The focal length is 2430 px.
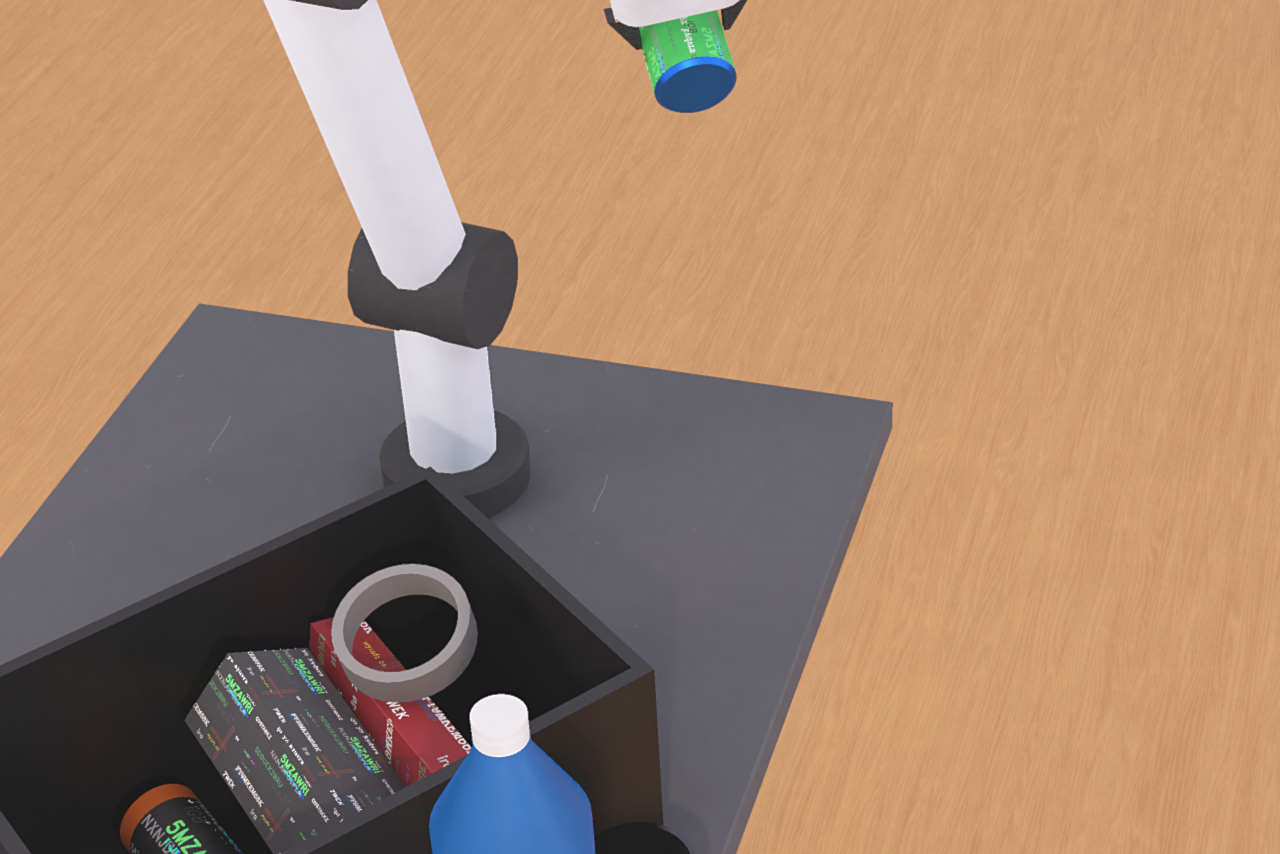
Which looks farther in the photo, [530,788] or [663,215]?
[663,215]

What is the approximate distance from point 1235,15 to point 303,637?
3.064 m

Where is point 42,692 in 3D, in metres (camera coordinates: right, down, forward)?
(-0.379, 0.168, 1.541)

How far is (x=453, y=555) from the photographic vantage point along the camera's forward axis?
1.666m

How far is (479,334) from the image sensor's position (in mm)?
1789

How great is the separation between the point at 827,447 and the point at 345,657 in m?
0.525

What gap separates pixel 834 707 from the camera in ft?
9.703

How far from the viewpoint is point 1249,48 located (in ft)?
13.788

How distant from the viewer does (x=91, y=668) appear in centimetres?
155.6

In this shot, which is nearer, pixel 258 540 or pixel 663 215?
pixel 258 540

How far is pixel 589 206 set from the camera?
12.778 ft

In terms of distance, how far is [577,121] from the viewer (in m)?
4.112

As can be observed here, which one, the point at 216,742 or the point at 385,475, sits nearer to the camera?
the point at 216,742

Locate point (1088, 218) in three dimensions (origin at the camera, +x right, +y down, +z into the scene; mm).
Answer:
(700, -325, 3798)

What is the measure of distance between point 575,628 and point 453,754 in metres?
0.110

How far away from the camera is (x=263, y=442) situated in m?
1.977

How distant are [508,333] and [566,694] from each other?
6.742ft

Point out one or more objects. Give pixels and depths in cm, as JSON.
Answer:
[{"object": "can", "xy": [688, 62], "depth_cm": 210.0}]
